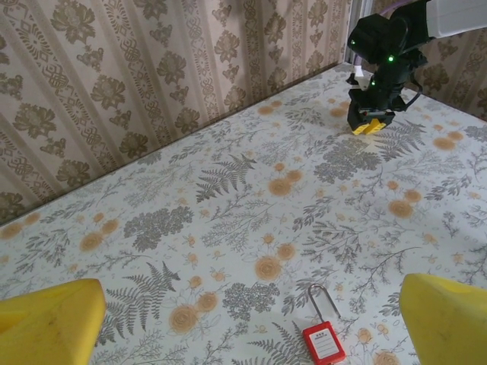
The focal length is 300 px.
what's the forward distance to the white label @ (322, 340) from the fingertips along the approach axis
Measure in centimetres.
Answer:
Around 18.1 cm forward.
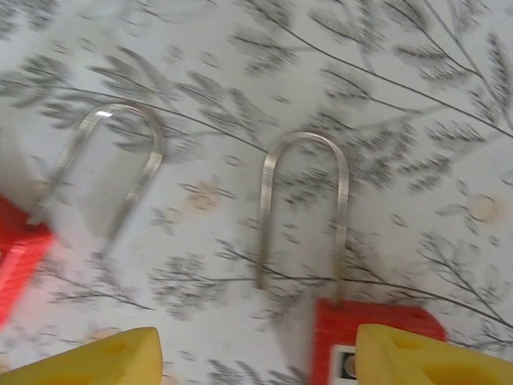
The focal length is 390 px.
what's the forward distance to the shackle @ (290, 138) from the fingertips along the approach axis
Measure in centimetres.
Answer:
Around 6.4 cm forward.
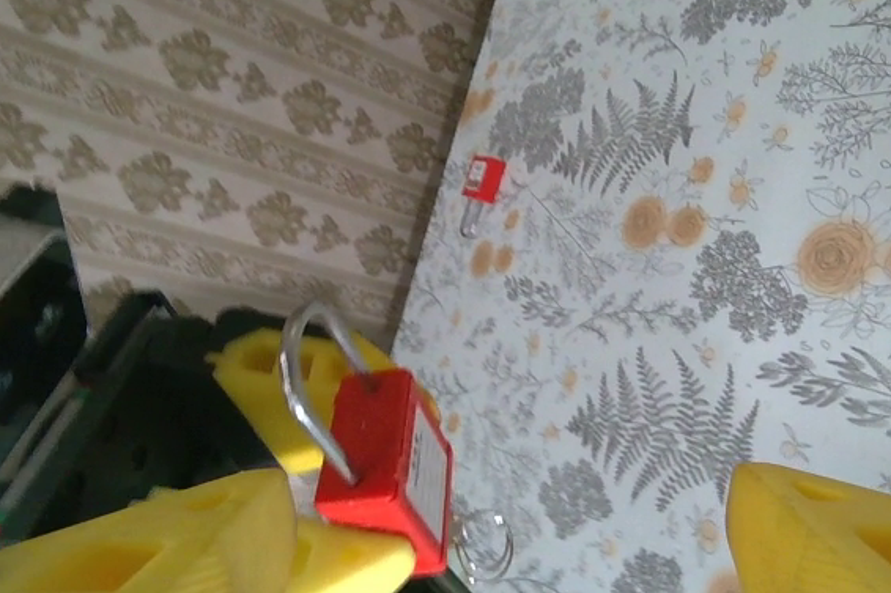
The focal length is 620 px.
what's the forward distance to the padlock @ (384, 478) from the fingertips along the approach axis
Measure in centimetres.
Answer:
Around 4.0 cm forward.
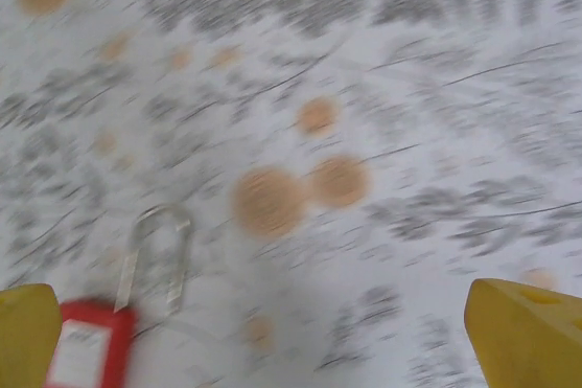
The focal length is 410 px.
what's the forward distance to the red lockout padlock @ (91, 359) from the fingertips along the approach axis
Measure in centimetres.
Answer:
Around 7.1 cm forward.
